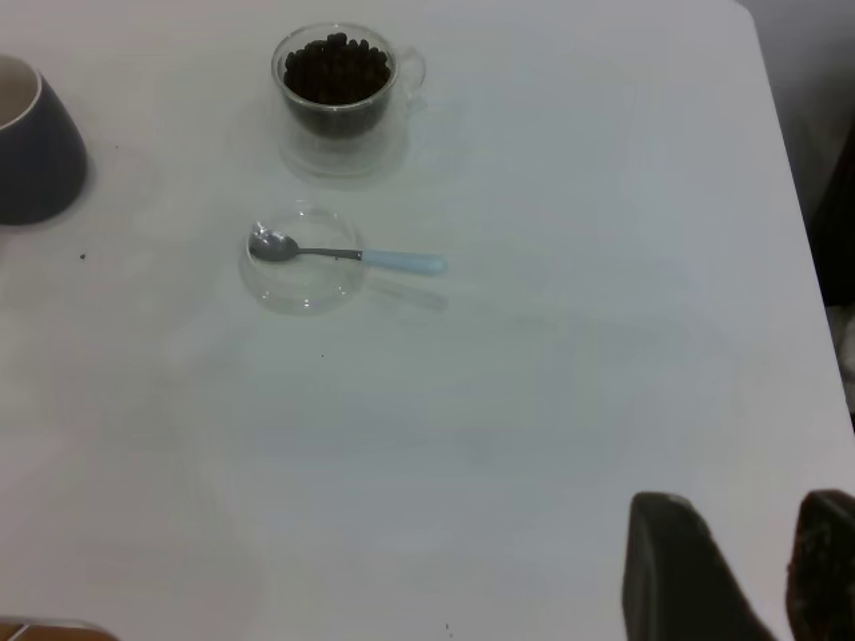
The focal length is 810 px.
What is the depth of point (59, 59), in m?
0.66
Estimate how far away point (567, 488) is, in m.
0.48
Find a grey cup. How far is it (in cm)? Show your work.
Location: (35, 160)
Edges: (44, 76), (44, 221)
Size in the image = 221 - 76 = 145 px
Actual size ≈ 9.8 cm
Depth = focal length × actual size / size in the image = 810 × 9.8 / 145 = 54.7 cm
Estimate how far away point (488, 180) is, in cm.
60.5
